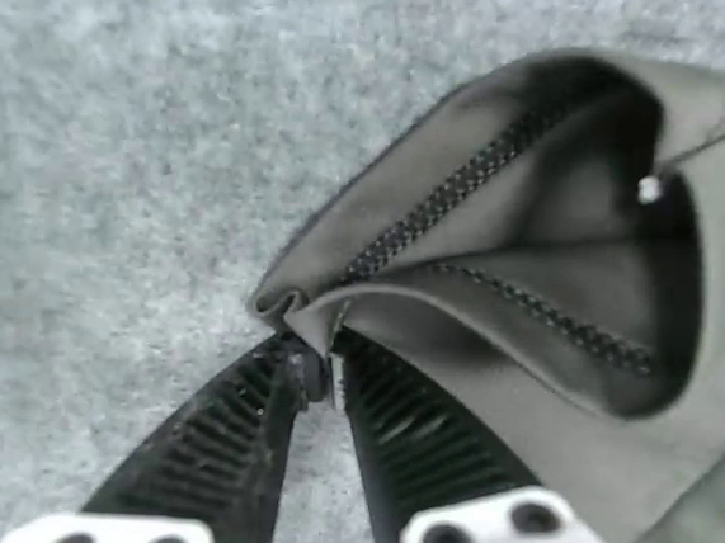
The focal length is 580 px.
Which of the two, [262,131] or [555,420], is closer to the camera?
[262,131]

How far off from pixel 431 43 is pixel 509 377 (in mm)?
72

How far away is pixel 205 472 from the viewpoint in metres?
0.089

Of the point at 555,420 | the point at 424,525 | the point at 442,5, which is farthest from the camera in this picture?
the point at 555,420

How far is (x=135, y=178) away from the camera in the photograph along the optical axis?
4.26 inches

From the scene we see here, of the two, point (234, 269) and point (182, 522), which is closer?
point (182, 522)

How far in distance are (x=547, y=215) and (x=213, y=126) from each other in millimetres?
69

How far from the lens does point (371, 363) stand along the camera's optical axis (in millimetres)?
114

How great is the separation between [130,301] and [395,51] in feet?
0.236

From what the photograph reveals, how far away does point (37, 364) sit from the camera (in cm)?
12.3

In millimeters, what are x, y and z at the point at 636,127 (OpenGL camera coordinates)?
(53, 28, -112)

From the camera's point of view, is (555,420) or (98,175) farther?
(555,420)

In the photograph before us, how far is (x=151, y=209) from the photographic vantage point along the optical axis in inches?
4.38

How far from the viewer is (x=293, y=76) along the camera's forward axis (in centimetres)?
10.3

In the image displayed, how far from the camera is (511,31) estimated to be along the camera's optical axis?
0.103 metres

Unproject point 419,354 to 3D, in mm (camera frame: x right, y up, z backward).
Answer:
(12, -18, -126)

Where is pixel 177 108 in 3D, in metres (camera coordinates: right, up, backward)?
(-0.033, 0.029, -0.104)

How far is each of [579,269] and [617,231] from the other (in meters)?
0.011

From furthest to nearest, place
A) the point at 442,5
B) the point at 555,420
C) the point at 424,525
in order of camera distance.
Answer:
the point at 555,420
the point at 442,5
the point at 424,525

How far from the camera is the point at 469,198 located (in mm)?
114

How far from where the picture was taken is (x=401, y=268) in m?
0.116

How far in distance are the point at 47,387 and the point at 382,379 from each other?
74 millimetres

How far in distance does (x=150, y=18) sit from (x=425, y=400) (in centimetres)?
8.1
